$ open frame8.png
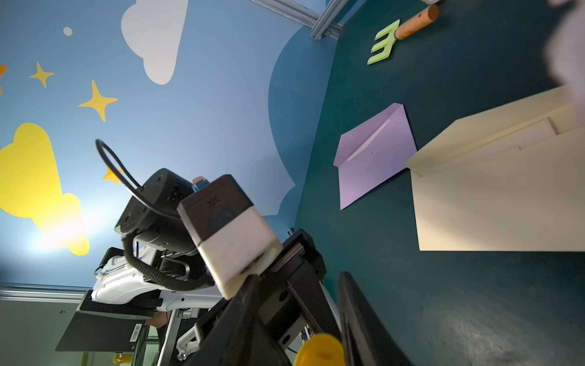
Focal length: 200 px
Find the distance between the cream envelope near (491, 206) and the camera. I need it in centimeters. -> 21.1
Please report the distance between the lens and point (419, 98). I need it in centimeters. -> 33.0
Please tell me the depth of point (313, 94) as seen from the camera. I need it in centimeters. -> 74.4
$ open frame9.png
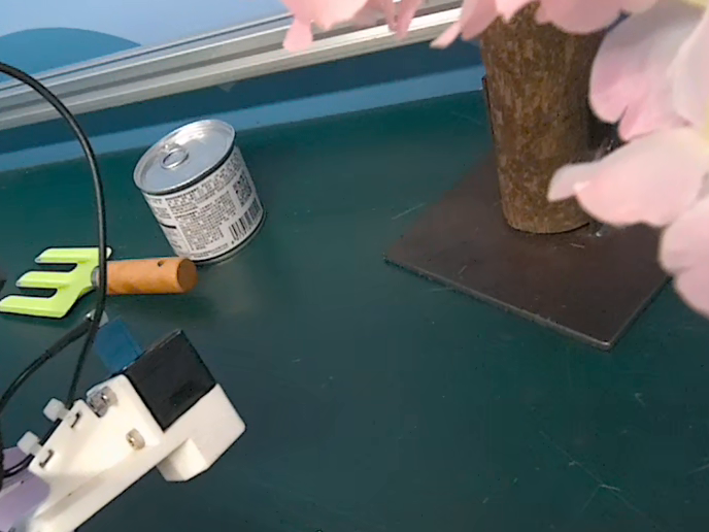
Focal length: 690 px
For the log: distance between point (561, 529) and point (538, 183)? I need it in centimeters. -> 17.4
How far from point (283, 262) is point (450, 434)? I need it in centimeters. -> 18.8
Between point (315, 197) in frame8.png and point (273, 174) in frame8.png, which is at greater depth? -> point (273, 174) in frame8.png
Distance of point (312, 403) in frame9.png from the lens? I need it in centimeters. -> 37.6
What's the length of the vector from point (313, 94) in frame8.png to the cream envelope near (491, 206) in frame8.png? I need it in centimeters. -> 62.3
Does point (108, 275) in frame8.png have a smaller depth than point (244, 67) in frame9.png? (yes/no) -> Yes.
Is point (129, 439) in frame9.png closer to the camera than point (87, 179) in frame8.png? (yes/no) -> Yes.
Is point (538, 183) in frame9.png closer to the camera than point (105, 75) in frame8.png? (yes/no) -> Yes.
